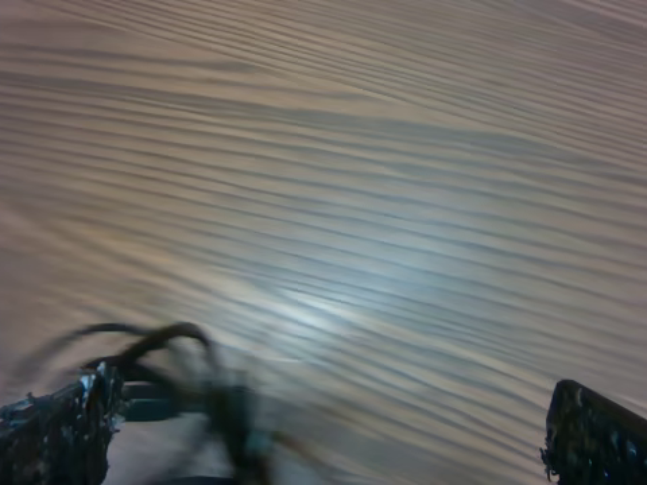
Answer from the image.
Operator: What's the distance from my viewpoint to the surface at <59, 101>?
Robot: 0.259 metres
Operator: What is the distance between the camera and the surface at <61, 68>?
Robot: 0.264 metres
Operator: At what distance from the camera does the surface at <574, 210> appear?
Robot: 0.229 metres
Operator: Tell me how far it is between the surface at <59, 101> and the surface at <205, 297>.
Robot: 0.148 metres
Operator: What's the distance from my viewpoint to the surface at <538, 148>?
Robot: 0.238 metres
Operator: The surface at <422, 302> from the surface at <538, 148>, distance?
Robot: 0.109 metres
